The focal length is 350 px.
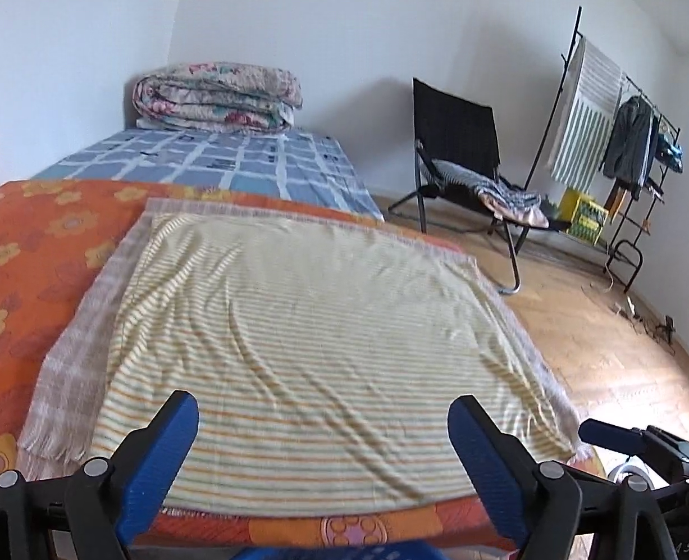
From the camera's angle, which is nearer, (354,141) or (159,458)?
(159,458)

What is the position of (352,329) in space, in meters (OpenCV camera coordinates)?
(0.010, 0.058, 0.409)

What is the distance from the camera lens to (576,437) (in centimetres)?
35.9

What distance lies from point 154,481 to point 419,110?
73.79 inches

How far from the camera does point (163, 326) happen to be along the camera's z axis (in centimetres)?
32.0

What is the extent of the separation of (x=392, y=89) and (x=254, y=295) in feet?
5.885

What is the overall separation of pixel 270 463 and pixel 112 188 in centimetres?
65.4

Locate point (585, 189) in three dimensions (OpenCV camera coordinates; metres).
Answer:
(1.567, -0.611, 1.793)

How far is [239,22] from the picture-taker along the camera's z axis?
56.52 inches

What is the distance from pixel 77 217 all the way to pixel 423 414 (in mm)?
623

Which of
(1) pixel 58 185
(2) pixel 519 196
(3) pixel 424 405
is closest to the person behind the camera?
(3) pixel 424 405

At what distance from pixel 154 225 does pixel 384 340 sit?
1.253ft

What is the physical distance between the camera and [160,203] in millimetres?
535

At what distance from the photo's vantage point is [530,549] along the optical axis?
4.5 cm

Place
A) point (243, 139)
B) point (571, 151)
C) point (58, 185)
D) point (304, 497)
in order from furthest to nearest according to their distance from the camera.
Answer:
1. point (571, 151)
2. point (243, 139)
3. point (58, 185)
4. point (304, 497)

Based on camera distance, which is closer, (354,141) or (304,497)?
(304,497)

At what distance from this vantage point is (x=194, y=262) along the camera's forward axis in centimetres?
42.5

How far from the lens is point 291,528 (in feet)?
0.673

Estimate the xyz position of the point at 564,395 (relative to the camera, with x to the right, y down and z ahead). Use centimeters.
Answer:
(33.3, 16.5, 42.0)

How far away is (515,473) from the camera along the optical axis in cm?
6.8

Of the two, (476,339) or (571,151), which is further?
(571,151)

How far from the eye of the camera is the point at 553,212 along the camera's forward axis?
5.811ft

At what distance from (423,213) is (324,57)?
3.451ft
